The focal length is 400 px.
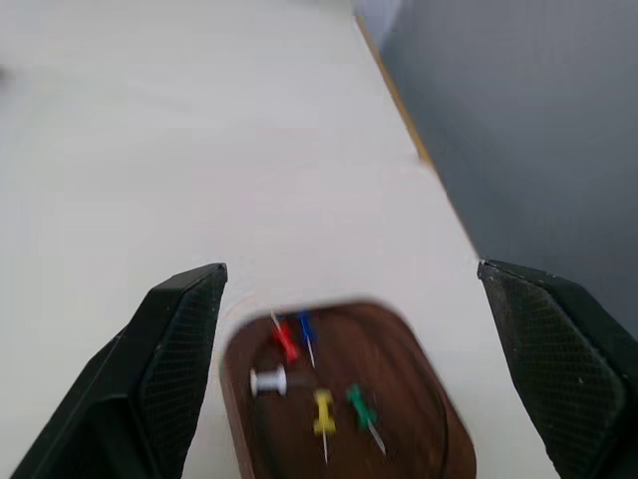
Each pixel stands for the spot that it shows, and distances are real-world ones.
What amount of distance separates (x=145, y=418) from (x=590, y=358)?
0.233ft

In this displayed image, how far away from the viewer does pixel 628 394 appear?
5.6cm

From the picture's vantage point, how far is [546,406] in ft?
0.242

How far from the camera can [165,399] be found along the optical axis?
0.211ft

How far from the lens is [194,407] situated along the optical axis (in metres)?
0.078

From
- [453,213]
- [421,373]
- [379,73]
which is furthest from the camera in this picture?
[379,73]

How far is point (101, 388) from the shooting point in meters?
0.057

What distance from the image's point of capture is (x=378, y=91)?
424 millimetres

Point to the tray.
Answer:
(344, 398)

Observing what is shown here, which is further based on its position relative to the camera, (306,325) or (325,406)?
(306,325)

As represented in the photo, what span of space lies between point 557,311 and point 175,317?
0.227 feet

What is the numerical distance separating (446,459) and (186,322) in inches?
5.32

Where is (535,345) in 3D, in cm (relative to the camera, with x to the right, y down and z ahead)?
(4.4, 2.1, 7.7)

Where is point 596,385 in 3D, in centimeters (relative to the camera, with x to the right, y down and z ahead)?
(4.5, 2.3, 6.1)

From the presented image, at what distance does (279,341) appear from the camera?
0.170 metres

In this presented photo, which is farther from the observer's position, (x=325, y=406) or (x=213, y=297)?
(x=325, y=406)

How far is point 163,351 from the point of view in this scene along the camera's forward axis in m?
0.064
